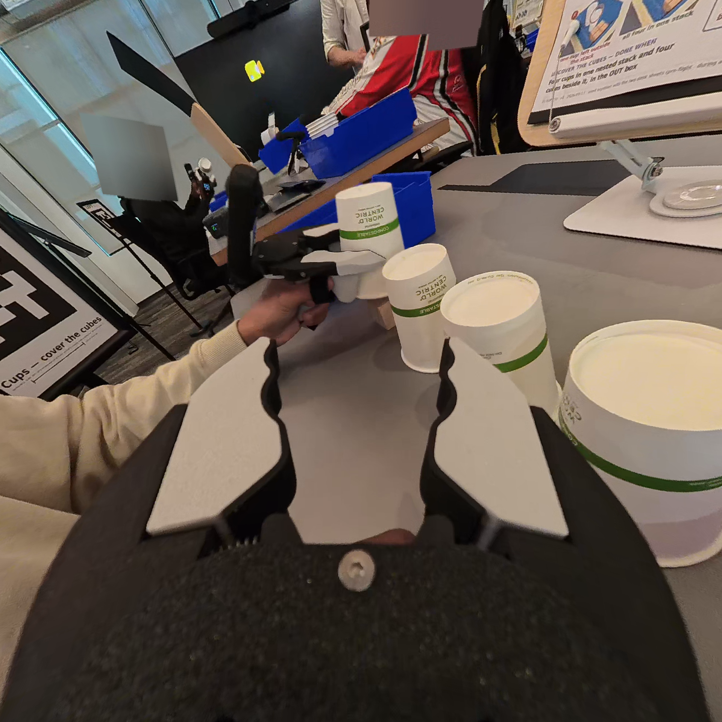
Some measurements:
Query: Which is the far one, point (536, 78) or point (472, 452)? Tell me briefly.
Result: Point (536, 78) is farther.
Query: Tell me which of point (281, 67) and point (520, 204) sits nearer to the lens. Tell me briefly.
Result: Point (520, 204), it seems.
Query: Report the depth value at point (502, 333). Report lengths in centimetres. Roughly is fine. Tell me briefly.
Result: About 19 cm.
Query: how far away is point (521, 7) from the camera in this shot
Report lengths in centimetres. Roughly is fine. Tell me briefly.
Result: That's 248 cm.
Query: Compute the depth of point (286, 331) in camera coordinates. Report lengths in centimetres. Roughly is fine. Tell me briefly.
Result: 41 cm.
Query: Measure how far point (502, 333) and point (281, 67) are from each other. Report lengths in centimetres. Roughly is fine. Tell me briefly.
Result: ~434 cm
